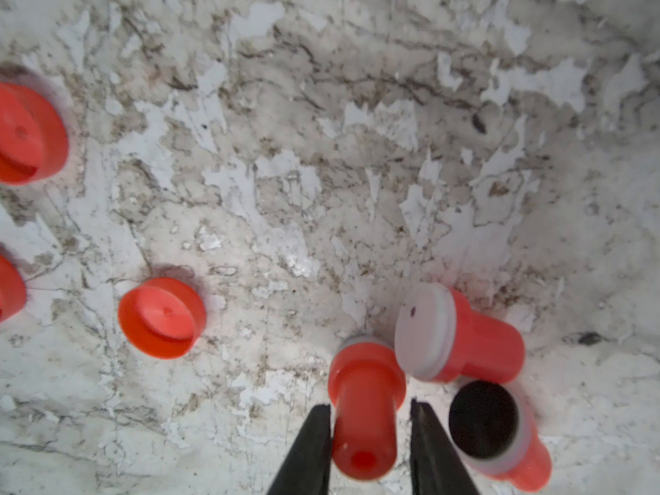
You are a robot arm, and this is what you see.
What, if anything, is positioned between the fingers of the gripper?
A red stamp-like object is between the gripper's fingers.
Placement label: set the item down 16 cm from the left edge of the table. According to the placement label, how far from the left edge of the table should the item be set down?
16 cm
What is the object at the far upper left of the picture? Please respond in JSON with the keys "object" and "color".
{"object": "round cap", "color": "red"}
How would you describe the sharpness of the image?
Slightly soft and blurry
